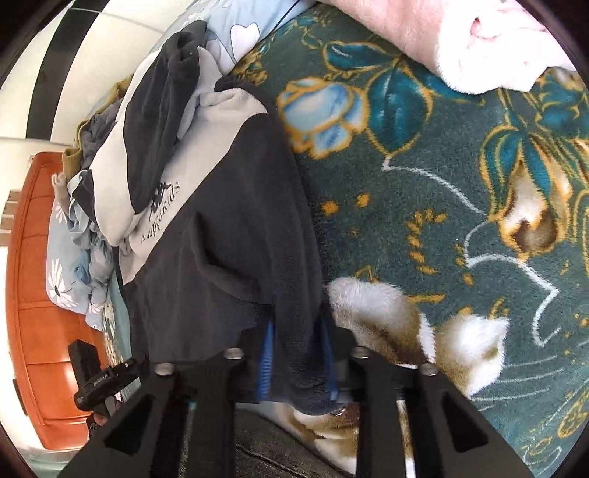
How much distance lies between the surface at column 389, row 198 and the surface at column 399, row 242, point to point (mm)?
Straight line: 23 millimetres.
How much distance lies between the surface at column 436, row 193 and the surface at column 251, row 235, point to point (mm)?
Straight line: 116 millimetres.
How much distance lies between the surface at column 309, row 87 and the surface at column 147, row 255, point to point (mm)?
Straight line: 277 millimetres.
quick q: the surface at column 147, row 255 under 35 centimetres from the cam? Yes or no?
yes
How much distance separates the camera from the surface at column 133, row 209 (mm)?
Approximately 265 millimetres.
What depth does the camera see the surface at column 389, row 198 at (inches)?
It's 4.2 inches away.
